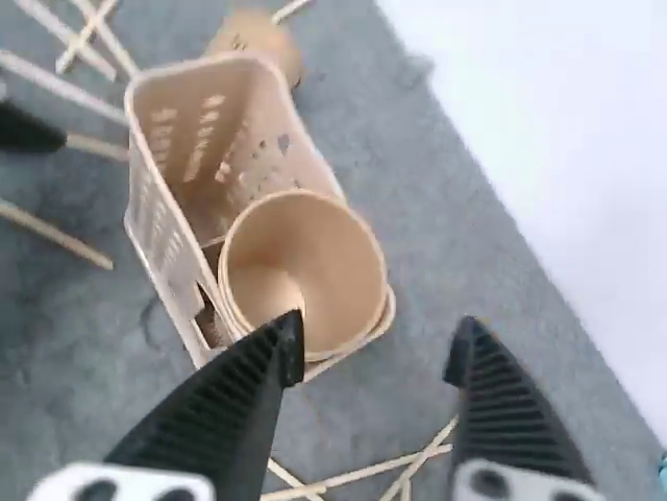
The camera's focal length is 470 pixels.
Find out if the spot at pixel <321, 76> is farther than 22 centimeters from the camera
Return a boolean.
true

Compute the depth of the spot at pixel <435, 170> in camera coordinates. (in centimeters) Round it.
49 centimeters

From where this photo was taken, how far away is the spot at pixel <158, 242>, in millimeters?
260 millimeters

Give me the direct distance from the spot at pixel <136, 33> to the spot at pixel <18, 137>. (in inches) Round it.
8 inches

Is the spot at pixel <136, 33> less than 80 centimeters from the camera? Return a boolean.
true

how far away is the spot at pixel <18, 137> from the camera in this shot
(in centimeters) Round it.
23 centimeters

